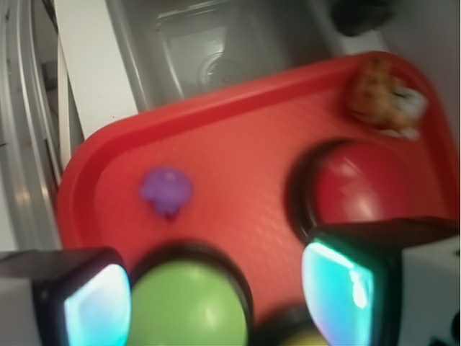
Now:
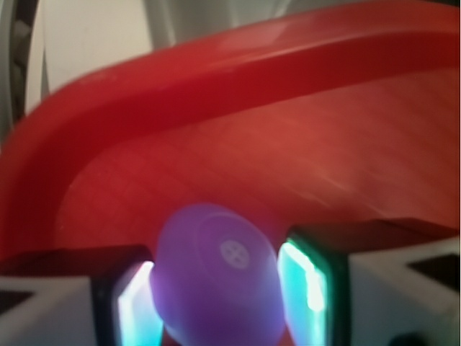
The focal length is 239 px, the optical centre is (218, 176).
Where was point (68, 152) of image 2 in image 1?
[102, 159]
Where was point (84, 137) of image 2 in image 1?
[111, 151]
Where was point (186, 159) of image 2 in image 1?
[159, 159]
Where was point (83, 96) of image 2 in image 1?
[112, 133]
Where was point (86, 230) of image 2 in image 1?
[111, 197]
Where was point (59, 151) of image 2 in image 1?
[99, 158]
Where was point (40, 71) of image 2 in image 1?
[67, 115]
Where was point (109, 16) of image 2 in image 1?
[112, 88]
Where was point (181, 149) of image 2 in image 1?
[157, 155]
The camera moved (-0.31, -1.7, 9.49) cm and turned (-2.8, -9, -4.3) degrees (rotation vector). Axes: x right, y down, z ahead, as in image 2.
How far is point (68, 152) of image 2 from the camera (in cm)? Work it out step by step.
Same point in image 1: (102, 159)
Lens distortion: too large to triangulate
Estimated depth ≈ 7.5 cm
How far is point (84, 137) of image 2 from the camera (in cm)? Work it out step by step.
Same point in image 1: (111, 151)
Lens distortion: small
With the camera's turn undone = (111, 151) rotated by (2.8, 9, 4.3) degrees = (155, 135)
Shift in x = 155 - 84 = 71 px
Pixels from centre = 155 - 218 = -63 px
Depth = (focal length * move right - pixels from centre * move ahead) / shift = (239 * (-0.31) - (-63) * 9.49) / 71 = (-74.09 - (-597.87)) / 71 = 523.78 / 71 = 7.4 cm
